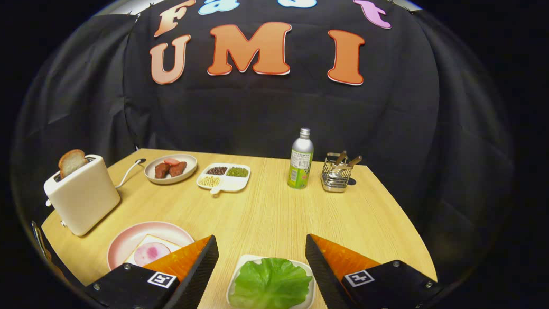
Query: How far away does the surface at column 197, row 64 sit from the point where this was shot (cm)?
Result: Approximately 67.6cm.
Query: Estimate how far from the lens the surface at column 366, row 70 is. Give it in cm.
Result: 58.9cm or so.
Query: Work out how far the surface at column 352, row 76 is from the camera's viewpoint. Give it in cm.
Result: It's about 61.1cm away.
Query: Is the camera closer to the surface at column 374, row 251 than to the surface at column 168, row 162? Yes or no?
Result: yes
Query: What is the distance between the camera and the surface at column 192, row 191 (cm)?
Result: It's 45.5cm away.
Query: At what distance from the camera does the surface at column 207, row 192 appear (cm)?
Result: That's 45.3cm.
